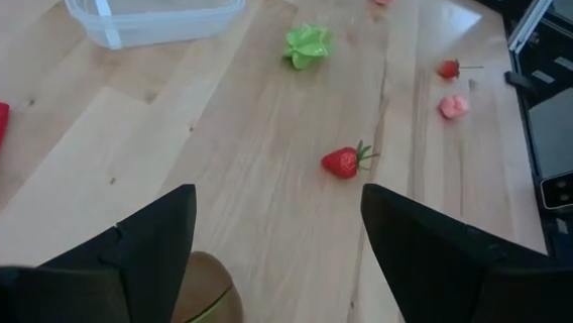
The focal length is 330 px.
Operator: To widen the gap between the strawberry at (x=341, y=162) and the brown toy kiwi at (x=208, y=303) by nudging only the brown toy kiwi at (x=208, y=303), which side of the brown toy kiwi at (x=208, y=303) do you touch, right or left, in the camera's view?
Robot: right
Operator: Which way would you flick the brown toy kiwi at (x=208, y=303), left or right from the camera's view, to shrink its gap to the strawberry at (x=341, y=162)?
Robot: right
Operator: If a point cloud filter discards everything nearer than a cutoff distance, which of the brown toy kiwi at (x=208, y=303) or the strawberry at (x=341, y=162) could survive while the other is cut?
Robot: the strawberry
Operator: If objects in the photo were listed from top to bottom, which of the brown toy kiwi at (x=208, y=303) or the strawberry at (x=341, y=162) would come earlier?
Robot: the strawberry
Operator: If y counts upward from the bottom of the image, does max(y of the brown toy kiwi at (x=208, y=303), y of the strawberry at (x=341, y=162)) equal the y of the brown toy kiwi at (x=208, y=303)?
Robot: no
